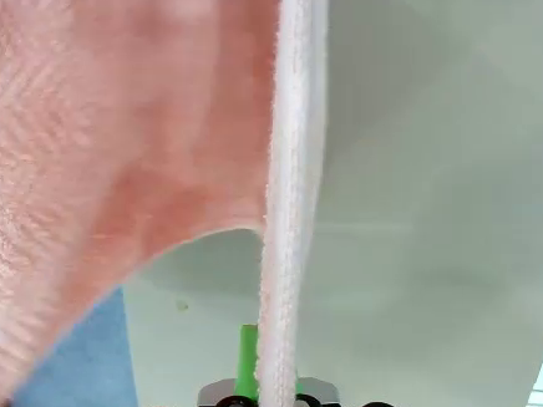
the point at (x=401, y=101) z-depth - 18.7 inches
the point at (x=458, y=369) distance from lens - 20.3 inches
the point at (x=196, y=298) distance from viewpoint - 24.0 inches
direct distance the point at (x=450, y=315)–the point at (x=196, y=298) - 13.3 inches
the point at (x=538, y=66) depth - 16.4 inches
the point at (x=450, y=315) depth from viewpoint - 20.0 inches
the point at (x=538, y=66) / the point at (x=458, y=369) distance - 14.9 inches
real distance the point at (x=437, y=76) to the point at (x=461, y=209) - 5.9 inches
